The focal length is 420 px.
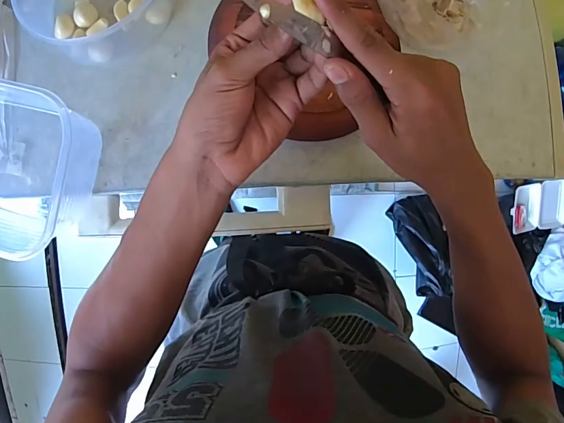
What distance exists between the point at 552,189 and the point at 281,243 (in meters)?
1.259

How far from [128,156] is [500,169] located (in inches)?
16.26

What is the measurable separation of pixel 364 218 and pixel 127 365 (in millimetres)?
1062

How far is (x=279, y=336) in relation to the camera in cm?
30.8

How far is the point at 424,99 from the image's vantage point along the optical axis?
227 mm

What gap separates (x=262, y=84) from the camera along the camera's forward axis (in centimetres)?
27.6

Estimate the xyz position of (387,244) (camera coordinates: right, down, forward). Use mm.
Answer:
(350, 110, 1361)

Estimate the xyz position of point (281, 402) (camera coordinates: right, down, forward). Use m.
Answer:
(0.000, 0.109, 0.222)

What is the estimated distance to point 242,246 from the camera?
0.467m

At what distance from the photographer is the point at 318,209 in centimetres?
44.4

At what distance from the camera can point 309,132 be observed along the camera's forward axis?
1.348ft

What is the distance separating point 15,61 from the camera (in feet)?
1.206

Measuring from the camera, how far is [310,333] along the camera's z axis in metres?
0.296

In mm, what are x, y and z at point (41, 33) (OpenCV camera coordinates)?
(-241, -179, 344)

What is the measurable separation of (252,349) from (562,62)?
1481mm

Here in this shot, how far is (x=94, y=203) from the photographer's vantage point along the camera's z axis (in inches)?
15.95
